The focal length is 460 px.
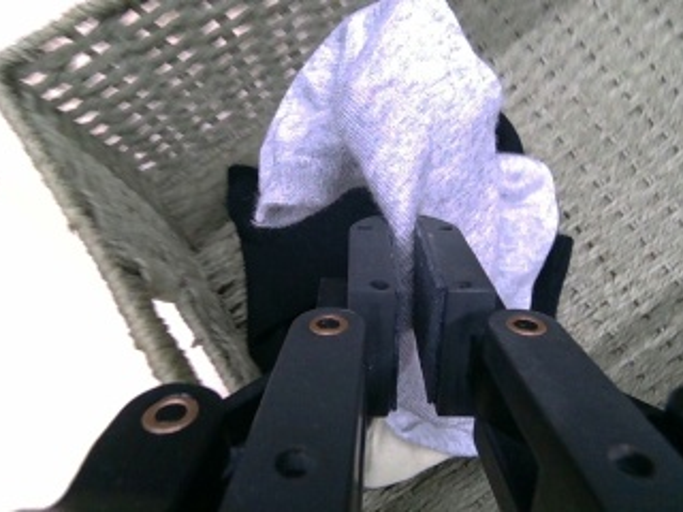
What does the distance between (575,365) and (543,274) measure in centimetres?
17.9

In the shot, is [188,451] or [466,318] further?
[466,318]

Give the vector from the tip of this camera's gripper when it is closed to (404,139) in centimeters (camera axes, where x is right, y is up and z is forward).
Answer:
(-0.1, 3.0, 0.2)

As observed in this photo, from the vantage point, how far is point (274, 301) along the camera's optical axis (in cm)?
22.8

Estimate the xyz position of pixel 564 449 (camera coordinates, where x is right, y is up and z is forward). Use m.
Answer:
(0.025, -0.022, 0.051)

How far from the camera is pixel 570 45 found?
267 millimetres

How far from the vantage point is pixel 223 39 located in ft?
0.684

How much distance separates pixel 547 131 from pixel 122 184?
22.3 cm

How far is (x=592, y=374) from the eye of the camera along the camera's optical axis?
6.2 cm

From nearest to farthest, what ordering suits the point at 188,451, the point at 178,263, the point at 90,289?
the point at 188,451, the point at 178,263, the point at 90,289

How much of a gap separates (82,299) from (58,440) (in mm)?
74

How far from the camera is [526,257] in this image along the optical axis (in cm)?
20.0

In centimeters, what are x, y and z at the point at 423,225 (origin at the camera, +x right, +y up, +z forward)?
(2.0, 0.8, 11.4)

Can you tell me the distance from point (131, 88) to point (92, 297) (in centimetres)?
12.4

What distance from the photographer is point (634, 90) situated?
0.847 ft

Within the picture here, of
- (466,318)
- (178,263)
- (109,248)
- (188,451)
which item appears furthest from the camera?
(178,263)

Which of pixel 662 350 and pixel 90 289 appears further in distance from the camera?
pixel 90 289

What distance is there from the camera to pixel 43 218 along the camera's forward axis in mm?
277

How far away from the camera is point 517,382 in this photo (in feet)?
0.208

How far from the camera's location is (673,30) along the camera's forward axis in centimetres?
26.3

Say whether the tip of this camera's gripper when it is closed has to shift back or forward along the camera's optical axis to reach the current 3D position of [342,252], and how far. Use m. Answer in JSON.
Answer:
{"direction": "forward", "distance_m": 0.124}

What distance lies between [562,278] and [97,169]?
0.221 m

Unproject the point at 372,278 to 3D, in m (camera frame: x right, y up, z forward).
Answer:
(0.006, -0.004, 0.089)

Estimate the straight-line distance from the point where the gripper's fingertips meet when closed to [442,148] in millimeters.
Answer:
34

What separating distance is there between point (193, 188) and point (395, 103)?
7.24 inches

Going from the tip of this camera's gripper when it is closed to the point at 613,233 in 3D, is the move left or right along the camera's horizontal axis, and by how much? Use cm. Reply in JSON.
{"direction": "right", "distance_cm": 13.2}
